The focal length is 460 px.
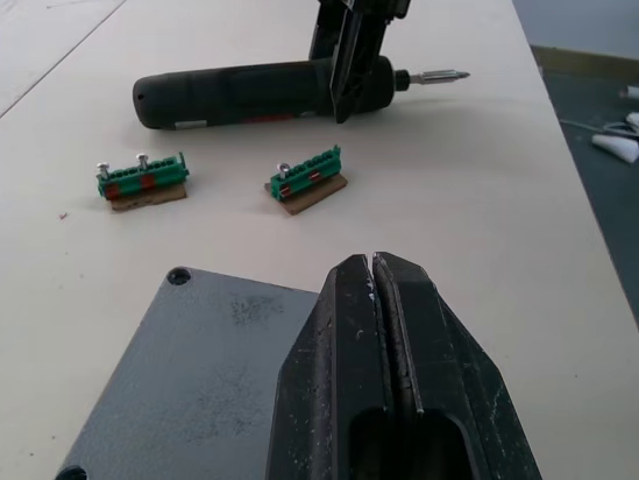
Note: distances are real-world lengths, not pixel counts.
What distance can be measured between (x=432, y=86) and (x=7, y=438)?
1.008ft

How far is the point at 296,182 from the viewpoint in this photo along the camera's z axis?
23.5 centimetres

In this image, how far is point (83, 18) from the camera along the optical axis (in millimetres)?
382

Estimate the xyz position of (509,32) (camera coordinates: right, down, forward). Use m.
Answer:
(0.168, -0.184, 0.396)

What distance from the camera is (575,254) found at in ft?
0.736

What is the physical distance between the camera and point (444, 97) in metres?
0.316

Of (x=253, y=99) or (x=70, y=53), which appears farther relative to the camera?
(x=70, y=53)

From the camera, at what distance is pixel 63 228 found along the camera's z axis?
22.4 cm

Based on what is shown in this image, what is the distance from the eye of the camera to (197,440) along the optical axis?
0.362 ft

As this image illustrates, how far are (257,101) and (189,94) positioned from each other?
0.040 metres

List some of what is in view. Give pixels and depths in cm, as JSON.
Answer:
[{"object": "lid", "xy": [204, 385], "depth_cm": 12.0}]

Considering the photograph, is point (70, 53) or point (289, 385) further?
point (70, 53)

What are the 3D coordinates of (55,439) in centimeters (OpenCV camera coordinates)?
(-8.9, 6.7, 15.4)

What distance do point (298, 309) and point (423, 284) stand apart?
2.63 inches

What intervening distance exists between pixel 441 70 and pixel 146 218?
0.243 metres

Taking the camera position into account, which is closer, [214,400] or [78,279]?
[214,400]

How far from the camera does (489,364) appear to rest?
0.212ft

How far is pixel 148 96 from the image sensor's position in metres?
0.265
